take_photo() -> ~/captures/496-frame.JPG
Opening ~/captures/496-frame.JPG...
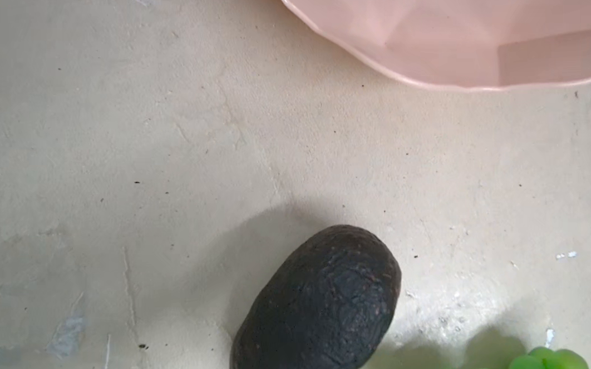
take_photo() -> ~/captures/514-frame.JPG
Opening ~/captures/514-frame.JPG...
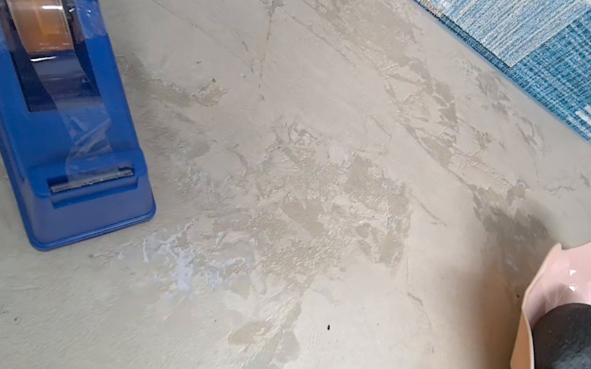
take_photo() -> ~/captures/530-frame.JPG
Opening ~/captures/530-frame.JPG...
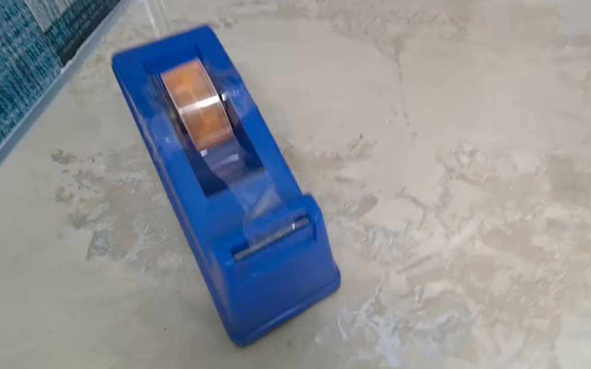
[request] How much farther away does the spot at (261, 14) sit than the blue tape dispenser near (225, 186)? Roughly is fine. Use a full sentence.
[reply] The spot at (261, 14) sits deeper in the scene than the blue tape dispenser near (225, 186), by 18 centimeters.
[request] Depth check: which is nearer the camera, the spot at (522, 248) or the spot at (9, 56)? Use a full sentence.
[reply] In the depth comparison of the spot at (522, 248) and the spot at (9, 56), the closer one is the spot at (522, 248).
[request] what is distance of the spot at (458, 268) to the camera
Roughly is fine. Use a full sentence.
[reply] The camera depth at the spot at (458, 268) is 20 centimeters.
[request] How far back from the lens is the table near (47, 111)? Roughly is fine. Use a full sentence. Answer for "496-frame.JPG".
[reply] Looking through the camera, the table near (47, 111) is about 20 centimeters away.
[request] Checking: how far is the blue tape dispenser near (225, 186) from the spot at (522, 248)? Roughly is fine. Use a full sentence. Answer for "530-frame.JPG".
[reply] The distance separating the blue tape dispenser near (225, 186) and the spot at (522, 248) is roughly 17 centimeters.
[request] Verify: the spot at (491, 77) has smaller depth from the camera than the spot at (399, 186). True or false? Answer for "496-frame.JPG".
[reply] True.
